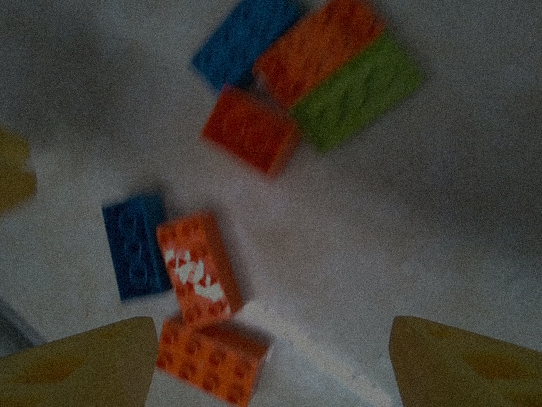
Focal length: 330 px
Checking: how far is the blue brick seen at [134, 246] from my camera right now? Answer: Around 0.208 m.
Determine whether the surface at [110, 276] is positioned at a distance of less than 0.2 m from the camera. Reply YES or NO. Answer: NO.
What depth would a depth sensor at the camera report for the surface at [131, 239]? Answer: Around 0.207 m.
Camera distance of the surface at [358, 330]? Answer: Around 0.187 m.
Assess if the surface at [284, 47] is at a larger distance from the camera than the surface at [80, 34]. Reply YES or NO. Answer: NO.
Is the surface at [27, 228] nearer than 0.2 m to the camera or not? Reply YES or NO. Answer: NO.
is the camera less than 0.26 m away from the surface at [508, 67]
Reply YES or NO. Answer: YES.
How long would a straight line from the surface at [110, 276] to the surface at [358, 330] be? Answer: Around 0.172 m.
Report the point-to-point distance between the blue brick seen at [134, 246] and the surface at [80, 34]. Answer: Around 0.163 m.
